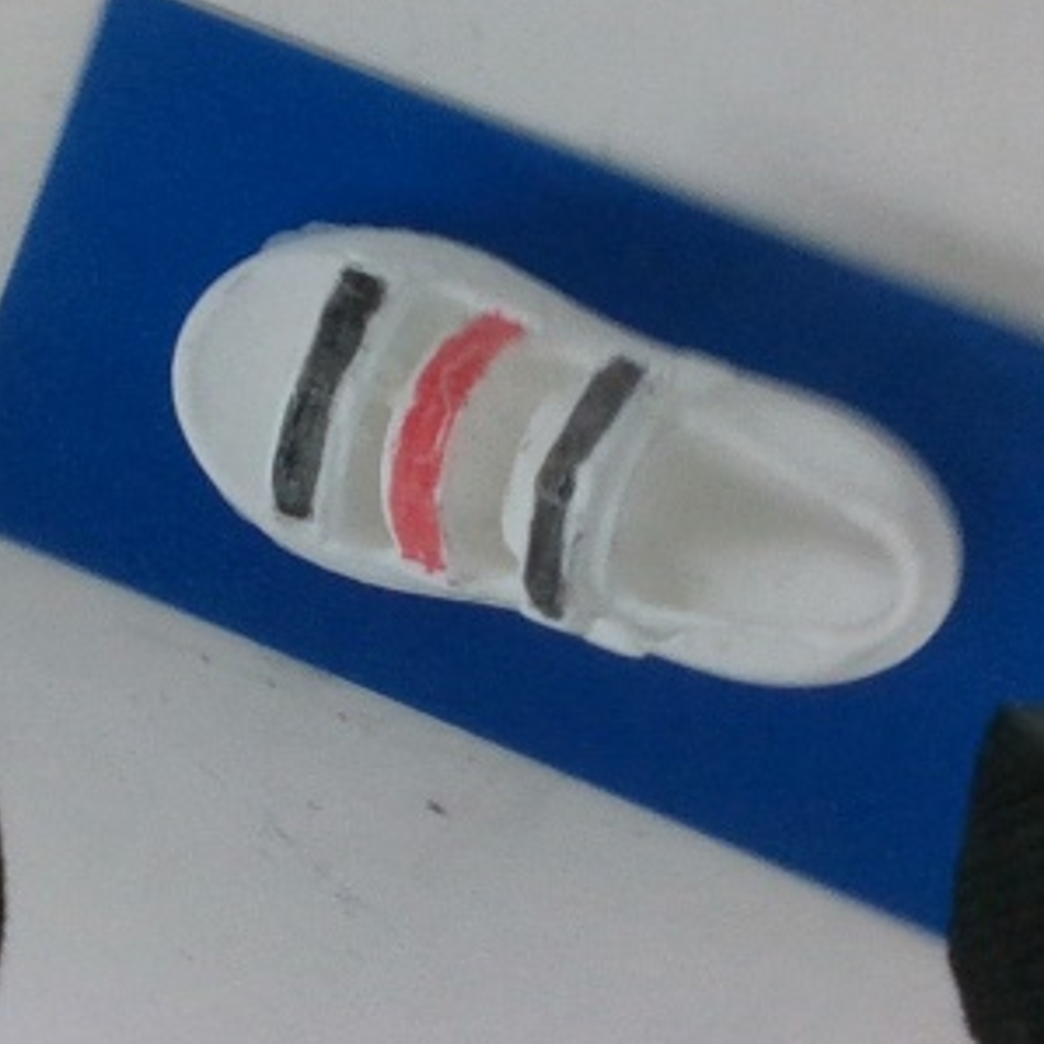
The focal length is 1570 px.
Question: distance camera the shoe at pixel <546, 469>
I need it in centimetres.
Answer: 22.4 centimetres

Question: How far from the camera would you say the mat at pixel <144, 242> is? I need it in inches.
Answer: 10.5 inches

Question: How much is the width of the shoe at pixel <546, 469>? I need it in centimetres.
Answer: 4.5 centimetres

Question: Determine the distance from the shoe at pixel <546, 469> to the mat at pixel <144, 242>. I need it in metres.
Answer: 0.085 metres

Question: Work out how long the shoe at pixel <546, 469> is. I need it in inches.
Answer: 5.0 inches

